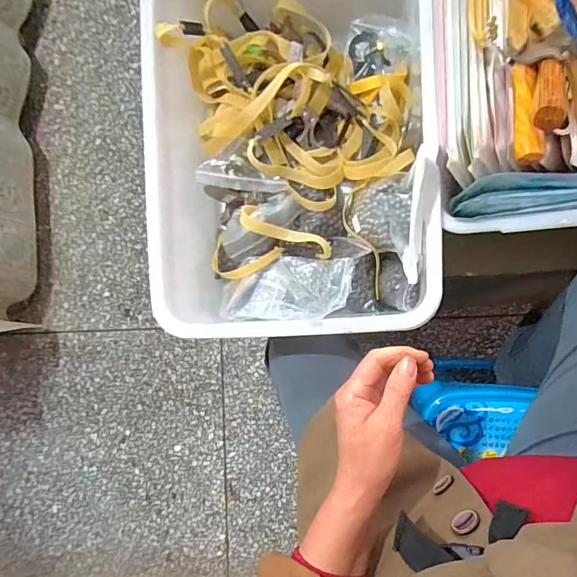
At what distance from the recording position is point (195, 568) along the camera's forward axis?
1090mm

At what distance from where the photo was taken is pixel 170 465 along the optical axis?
1.149 metres

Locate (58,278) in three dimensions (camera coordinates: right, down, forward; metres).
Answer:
(-0.601, -0.011, 1.317)

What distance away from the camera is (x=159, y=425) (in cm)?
117.1

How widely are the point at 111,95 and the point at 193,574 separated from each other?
129.8cm

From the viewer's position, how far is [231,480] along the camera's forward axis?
1092mm

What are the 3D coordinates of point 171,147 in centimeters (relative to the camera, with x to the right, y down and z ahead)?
(-14.3, -17.6, 63.7)

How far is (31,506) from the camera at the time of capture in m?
1.237

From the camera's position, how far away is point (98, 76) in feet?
4.588

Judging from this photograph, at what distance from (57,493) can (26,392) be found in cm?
28.4

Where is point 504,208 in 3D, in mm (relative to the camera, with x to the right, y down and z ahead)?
(242, -88, 469)

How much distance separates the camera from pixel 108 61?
1.395m

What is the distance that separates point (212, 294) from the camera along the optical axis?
0.657m

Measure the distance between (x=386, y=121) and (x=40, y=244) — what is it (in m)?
1.049

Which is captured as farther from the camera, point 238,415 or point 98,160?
point 98,160

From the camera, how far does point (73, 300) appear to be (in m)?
1.291

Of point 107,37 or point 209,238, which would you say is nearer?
point 209,238

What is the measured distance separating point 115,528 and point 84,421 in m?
0.292

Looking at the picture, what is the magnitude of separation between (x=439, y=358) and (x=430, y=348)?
0.115 feet

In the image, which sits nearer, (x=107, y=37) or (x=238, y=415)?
(x=238, y=415)

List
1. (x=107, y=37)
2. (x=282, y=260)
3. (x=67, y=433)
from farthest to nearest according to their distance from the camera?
(x=107, y=37), (x=67, y=433), (x=282, y=260)

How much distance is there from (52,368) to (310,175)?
3.277 ft

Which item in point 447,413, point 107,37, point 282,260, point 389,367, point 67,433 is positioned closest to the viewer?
point 389,367
